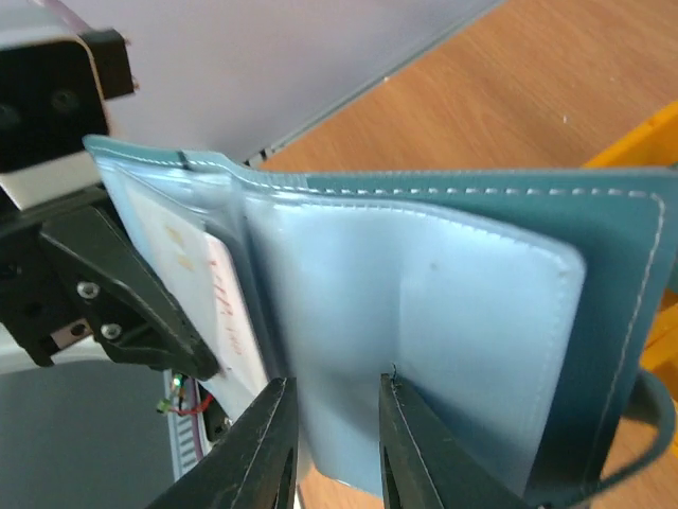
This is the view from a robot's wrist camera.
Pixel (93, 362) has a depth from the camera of 0.556 m.
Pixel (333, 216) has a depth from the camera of 0.079 m.
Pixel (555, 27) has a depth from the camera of 0.469 m.
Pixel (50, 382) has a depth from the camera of 0.576 m.
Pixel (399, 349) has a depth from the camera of 0.089 m.
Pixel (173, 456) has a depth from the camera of 0.441 m.
